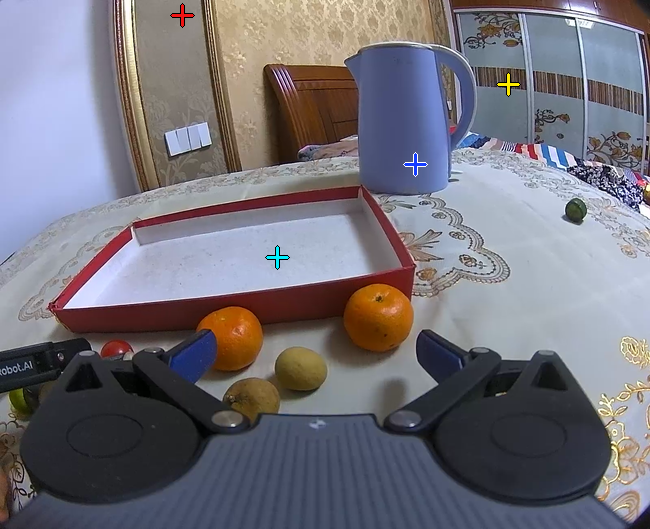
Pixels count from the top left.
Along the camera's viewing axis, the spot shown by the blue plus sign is 16.3 in out.
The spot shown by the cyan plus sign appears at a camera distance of 11.8 in.
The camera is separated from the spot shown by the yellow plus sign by 95.8 in.
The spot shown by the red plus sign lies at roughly 30.4 in from the camera.
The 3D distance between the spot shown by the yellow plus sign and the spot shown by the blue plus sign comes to 130.9 in.
